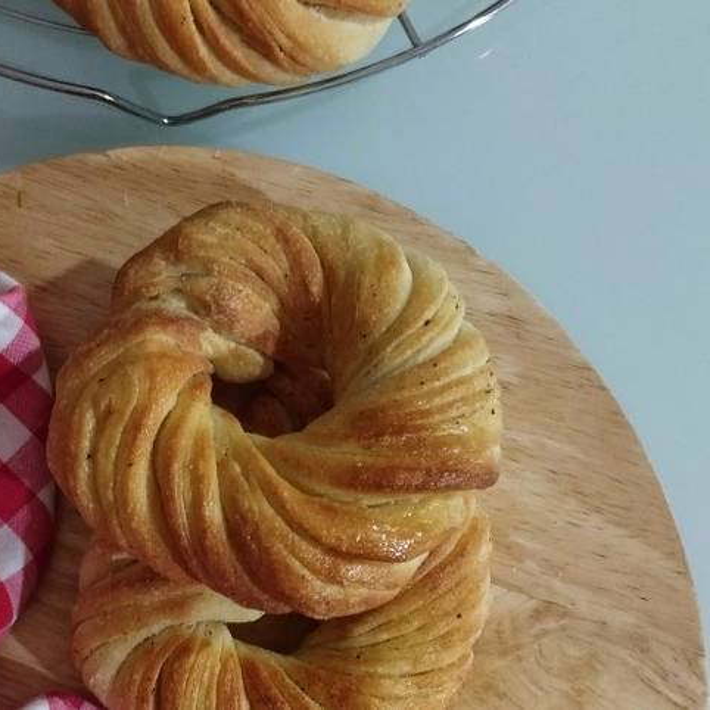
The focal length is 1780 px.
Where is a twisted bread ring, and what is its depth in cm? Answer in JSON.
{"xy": [305, 477], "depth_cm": 47.9}
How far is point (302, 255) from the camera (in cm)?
50.7
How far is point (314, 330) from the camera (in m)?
0.514
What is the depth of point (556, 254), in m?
0.585
